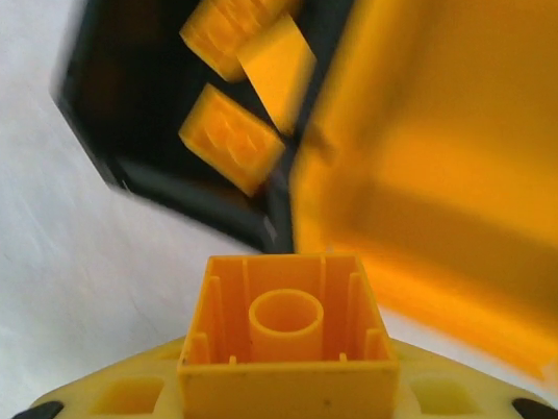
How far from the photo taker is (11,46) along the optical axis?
29.9 centimetres

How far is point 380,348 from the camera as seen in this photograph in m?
0.068

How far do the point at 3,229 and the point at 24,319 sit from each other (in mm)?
68

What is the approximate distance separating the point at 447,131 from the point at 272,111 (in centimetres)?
8.4

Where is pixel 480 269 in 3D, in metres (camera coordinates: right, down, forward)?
(0.093, 0.028, 0.188)

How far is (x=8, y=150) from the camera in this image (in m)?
0.300

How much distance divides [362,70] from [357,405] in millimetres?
105

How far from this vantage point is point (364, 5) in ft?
0.431

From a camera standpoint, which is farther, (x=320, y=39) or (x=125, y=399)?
(x=320, y=39)

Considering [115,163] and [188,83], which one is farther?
[188,83]

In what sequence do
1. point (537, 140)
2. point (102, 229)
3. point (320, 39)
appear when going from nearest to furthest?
point (320, 39) < point (537, 140) < point (102, 229)

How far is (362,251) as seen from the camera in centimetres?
16.6

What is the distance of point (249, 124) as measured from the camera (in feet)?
0.675

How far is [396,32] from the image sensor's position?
149mm

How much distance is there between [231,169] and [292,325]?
133mm

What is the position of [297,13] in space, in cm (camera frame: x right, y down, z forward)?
(1.0, -10.4, 21.4)

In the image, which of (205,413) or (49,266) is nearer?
(205,413)

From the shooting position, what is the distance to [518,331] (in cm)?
14.7

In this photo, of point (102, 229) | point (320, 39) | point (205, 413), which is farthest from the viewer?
point (102, 229)

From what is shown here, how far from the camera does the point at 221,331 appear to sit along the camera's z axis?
8.5 cm

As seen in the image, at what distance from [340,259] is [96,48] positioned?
15.7 cm

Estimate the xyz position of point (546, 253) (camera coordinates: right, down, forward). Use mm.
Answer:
(117, 19, 179)

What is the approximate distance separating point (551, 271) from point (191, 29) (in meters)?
0.209
